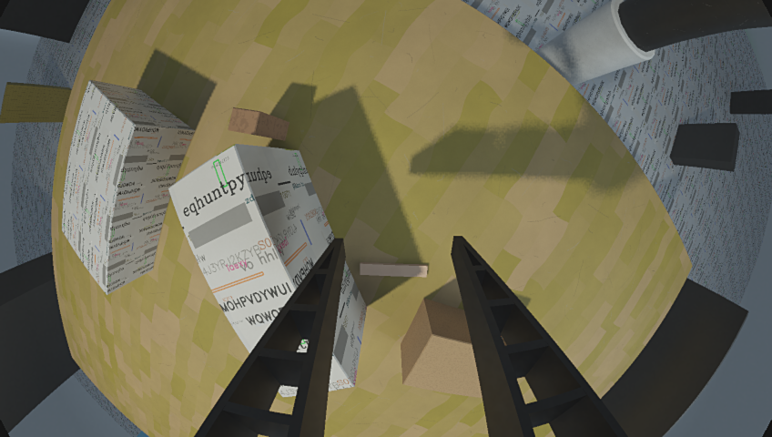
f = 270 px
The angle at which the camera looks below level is 78°.
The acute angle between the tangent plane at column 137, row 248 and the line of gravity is 0°.
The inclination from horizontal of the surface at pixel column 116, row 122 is 0°.
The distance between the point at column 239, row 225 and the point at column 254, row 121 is 81 millimeters.
